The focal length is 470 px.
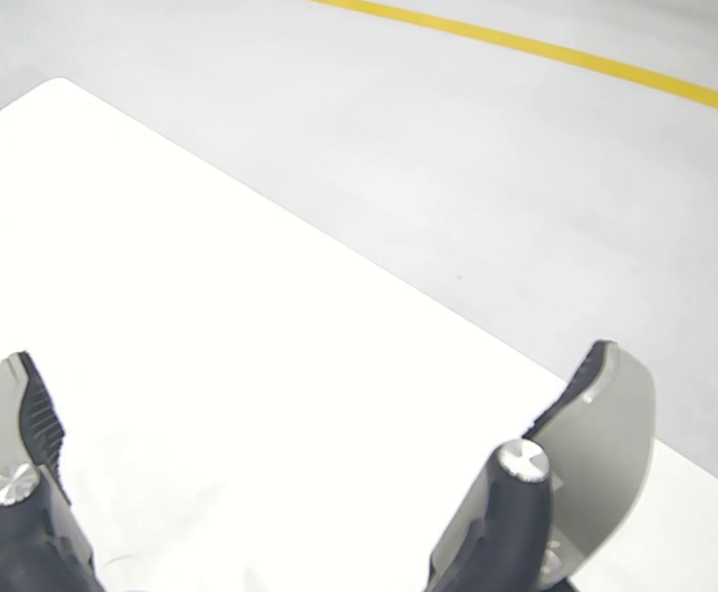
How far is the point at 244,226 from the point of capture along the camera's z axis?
44.1 centimetres

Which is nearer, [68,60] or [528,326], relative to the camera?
[528,326]

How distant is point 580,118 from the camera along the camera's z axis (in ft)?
4.92

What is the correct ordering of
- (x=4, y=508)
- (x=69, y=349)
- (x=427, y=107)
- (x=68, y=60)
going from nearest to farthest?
(x=4, y=508)
(x=69, y=349)
(x=427, y=107)
(x=68, y=60)

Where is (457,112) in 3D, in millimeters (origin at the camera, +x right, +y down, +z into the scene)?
(310, -594, 1552)

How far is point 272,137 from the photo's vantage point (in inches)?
60.20

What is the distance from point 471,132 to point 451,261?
1.694 feet

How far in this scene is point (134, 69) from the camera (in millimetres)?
1835

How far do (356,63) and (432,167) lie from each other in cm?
65.0

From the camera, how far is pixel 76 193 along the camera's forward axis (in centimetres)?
48.9

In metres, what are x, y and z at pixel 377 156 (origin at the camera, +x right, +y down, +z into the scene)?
(0.052, -0.431, 1.449)

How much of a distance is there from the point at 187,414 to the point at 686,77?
191.8 centimetres

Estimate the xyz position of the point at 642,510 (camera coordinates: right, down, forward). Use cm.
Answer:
(17.0, 12.8, 28.5)

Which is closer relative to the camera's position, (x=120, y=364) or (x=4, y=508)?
(x=4, y=508)

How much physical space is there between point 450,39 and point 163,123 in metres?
1.12

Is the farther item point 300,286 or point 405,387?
point 300,286

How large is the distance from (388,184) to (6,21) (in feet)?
8.02

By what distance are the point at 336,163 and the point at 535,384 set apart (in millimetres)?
1215

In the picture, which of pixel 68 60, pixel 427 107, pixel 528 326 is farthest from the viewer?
pixel 68 60

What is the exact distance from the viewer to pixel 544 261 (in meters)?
1.19

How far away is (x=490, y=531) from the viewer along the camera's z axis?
7.1cm

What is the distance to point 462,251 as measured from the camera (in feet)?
3.99

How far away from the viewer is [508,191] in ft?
4.37
